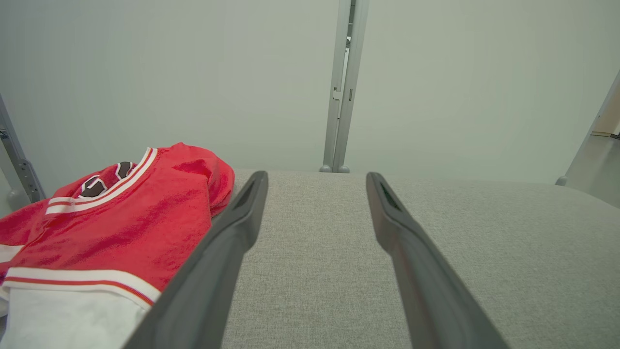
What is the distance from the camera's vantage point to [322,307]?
0.229m

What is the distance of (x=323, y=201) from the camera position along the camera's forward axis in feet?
1.276

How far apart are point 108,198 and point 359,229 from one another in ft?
1.046

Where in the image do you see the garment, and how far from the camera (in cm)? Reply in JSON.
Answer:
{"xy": [116, 228], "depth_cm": 22.4}

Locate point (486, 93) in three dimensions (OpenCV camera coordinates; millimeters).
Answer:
(586, -243, 772)

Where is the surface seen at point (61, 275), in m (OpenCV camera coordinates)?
(-0.218, 0.095, 0.193)

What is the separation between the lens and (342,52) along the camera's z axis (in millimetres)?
690

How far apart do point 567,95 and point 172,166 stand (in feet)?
4.009

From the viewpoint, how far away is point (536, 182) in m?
0.939

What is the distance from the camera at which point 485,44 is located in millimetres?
704

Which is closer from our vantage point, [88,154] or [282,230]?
[282,230]

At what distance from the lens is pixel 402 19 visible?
663mm

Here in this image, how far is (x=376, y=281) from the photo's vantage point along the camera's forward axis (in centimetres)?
25.7

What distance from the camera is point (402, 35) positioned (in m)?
0.680

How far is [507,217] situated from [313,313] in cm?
37.1

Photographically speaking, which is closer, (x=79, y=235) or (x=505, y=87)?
(x=79, y=235)

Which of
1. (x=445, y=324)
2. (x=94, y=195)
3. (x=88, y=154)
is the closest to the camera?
(x=445, y=324)

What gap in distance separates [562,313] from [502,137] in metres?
0.792
